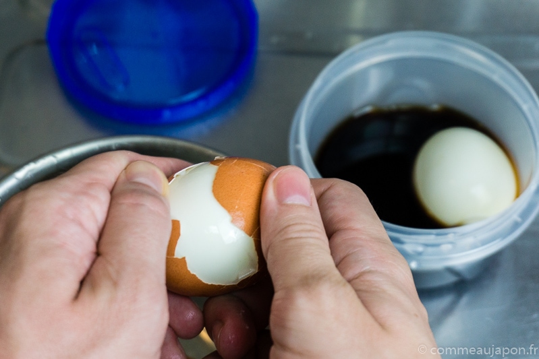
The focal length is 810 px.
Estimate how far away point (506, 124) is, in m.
0.348
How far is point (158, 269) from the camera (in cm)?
23.6
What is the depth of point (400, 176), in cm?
34.5
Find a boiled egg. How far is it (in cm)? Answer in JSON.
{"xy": [215, 227], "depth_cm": 25.5}
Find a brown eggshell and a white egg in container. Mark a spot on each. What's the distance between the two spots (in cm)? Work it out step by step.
Brown eggshell: pixel (243, 215), depth ≈ 25.7 cm
White egg in container: pixel (463, 177), depth ≈ 32.5 cm
Difference in the image plane ≈ 8.7 cm
Depth difference = 32.5 − 25.7 = 6.8 cm
Straight-line distance = √(difference in the image plane² + depth difference²) = √(8.7² + 6.8²) = 11.0 cm
